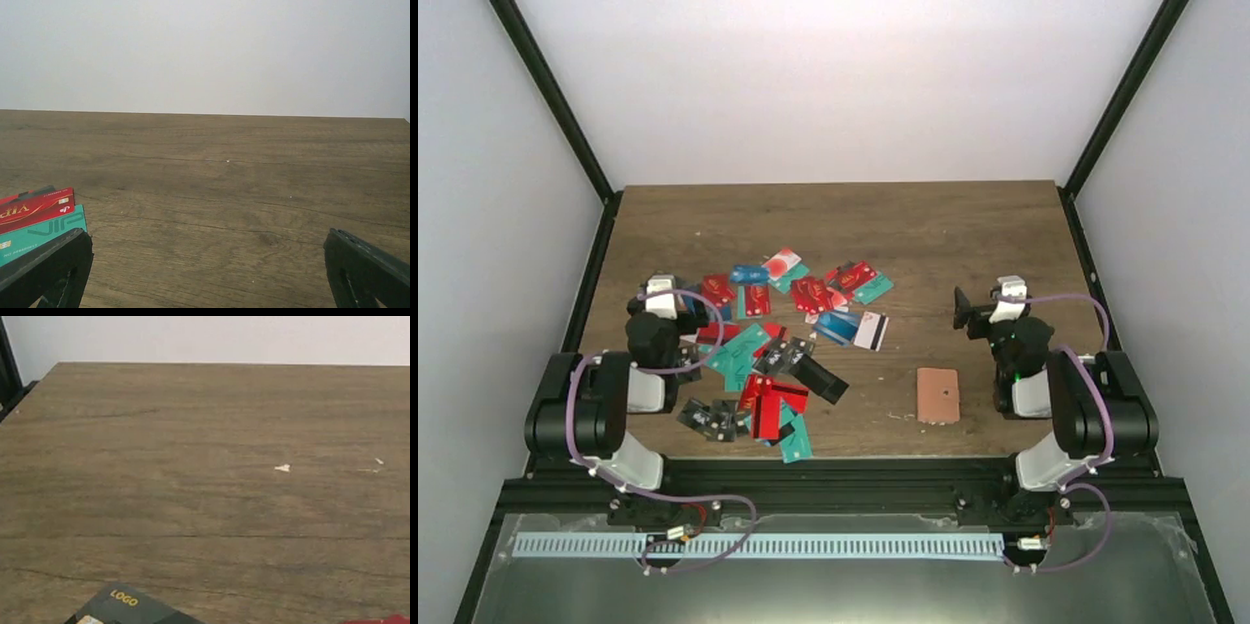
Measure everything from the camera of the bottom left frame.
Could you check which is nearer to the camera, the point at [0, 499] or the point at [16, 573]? the point at [16, 573]
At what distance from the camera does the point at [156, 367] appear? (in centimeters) 49 cm
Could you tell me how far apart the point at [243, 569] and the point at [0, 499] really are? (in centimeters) 16 cm
